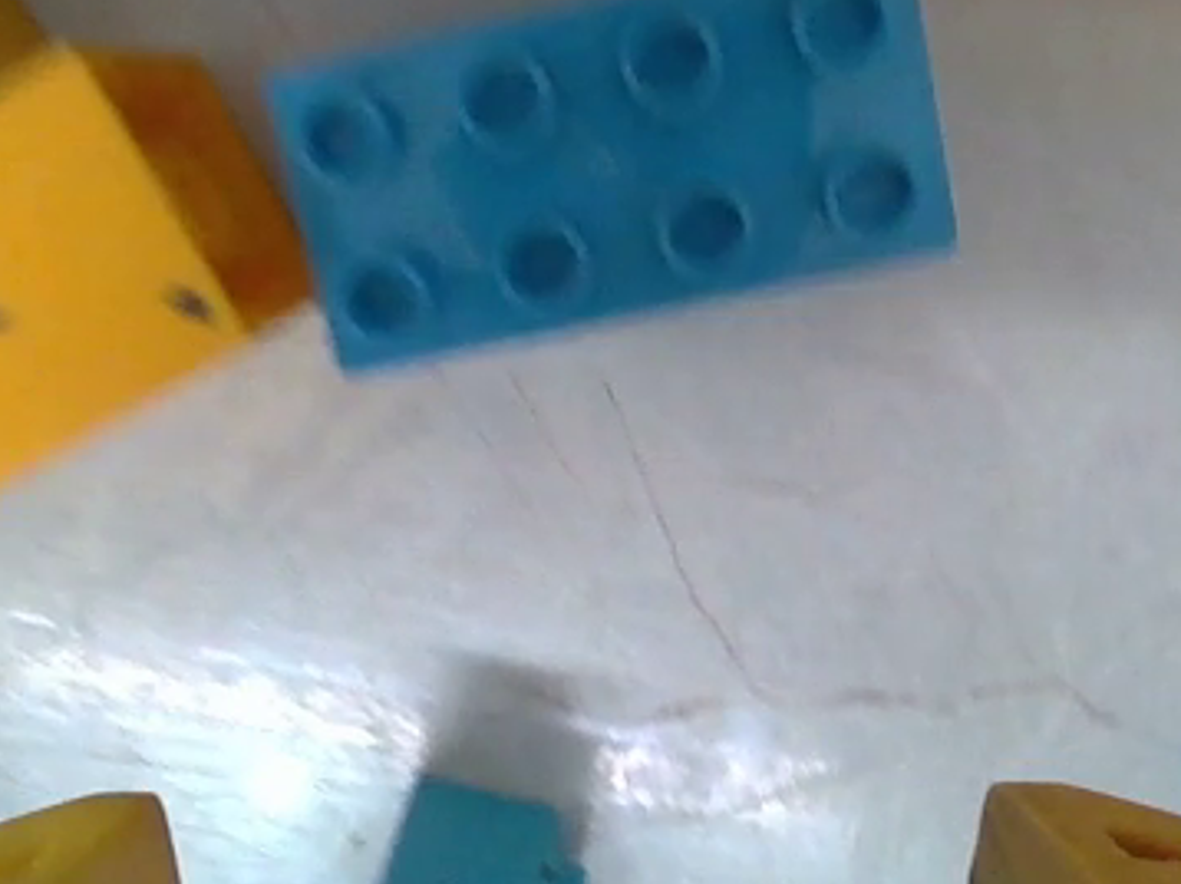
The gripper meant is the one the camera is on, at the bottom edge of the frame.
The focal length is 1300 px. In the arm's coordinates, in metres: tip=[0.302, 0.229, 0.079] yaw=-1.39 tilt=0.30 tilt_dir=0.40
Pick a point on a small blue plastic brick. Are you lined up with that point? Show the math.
Small blue plastic brick: pixel (707, 136)
Where the gripper would land: (601, 574)
Offset right in the picture ~ 0.011 m
Offset up in the picture ~ 0.052 m
Picture right, in the arm's axes = (cos(yaw), sin(yaw)) = (cos(-1.39), sin(-1.39)) = (0.180, -0.984)
Picture up, in the arm's axes = (-sin(yaw), cos(yaw)) = (0.984, 0.180)
Move = offset right * picture right + offset up * picture up = 0.011 * (0.180, -0.984) + 0.052 * (0.984, 0.180) = (0.053, -0.001) m
Goal = tip + move = (0.302, 0.229) + (0.053, -0.001) = (0.355, 0.228) m
Distance to move = sqrt(0.053**2 + (-0.001)**2) = 0.053 m
Lined up (within 0.02 m)? 0.053 >= 0.02, so no
